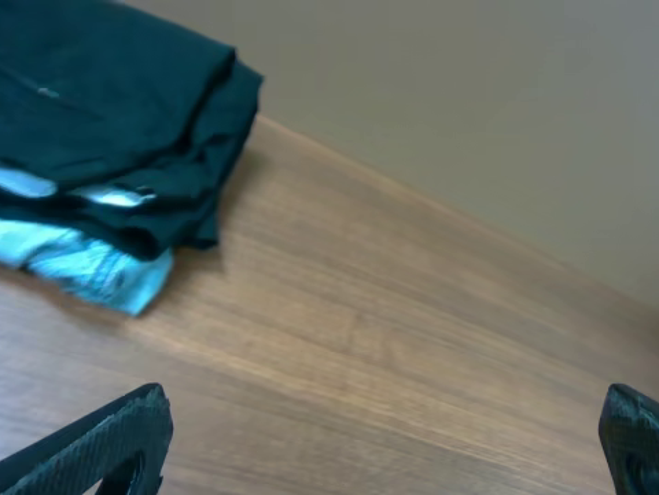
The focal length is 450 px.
(1) I need to point straight at the black garment at (100,98). How much left/right, how much up/down?
Solution: Left 0.223 m / up 0.026 m
(2) How close are the fingertips to the cloth at (116,281), distance-wise?
Solution: 0.237 m
(3) Estimate how far from the lens the black garment at (100,98) is.
Solution: 0.340 m
